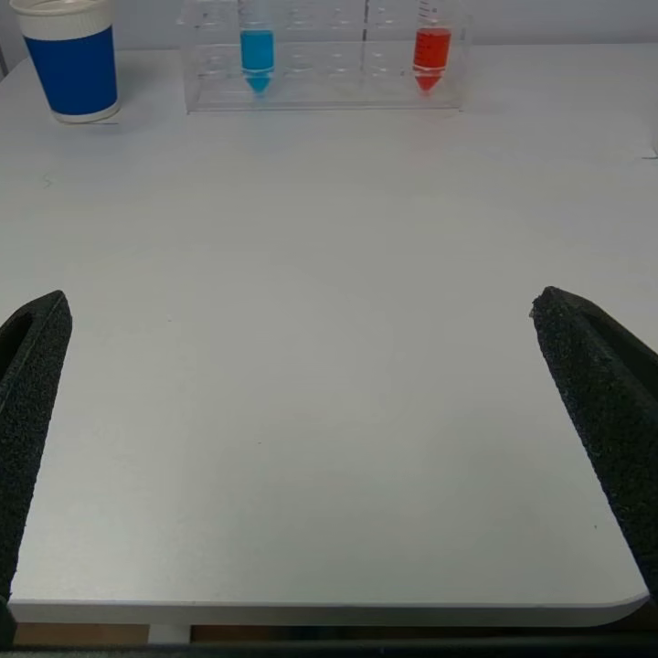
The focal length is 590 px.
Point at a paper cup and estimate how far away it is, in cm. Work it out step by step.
Position in the image: (68, 33)
Opposite edges: (33, 62), (113, 57)
Apparent span = √((113 − 33)² + (62 − 57)²) = 80 px
Actual span ≈ 6.6 cm
Depth = focal length × actual span ÷ apparent span = 590 × 6.6 ÷ 80 = 48.7 cm
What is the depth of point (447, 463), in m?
0.254
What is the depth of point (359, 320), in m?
0.323
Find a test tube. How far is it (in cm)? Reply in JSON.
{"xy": [262, 51], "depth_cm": 50.7}
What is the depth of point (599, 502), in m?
0.237
